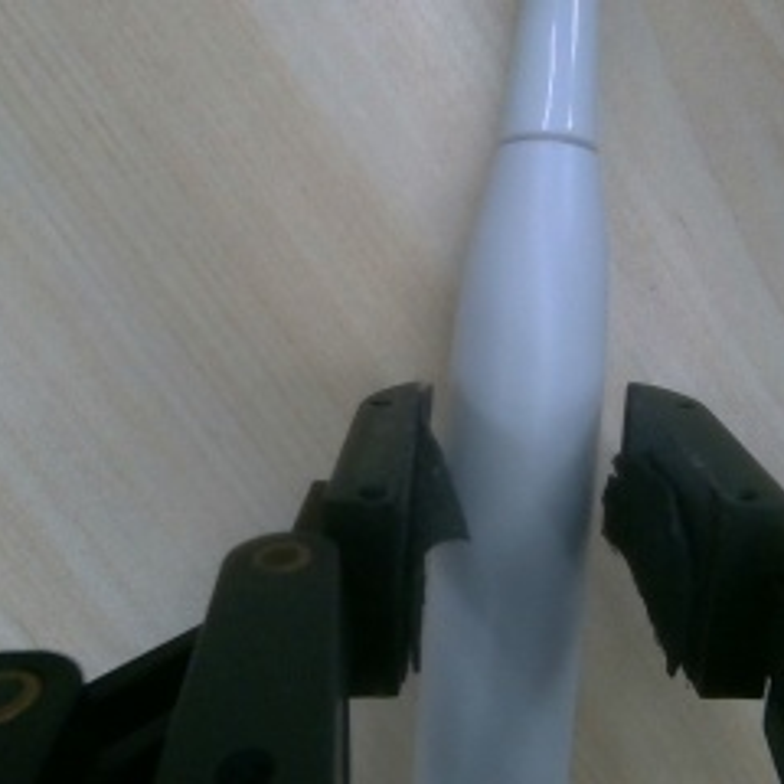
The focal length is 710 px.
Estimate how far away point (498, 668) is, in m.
0.092
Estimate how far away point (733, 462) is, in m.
0.078
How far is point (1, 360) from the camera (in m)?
0.125
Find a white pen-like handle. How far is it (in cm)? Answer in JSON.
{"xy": [501, 628], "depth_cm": 9.1}
